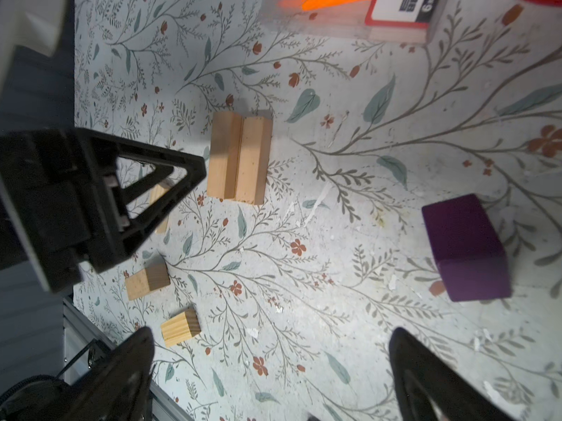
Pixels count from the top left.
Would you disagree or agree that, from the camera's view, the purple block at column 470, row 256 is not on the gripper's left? agree
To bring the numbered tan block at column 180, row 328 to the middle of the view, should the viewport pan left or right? left
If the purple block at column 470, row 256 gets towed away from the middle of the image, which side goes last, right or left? left
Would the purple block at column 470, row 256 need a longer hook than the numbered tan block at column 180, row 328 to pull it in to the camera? no
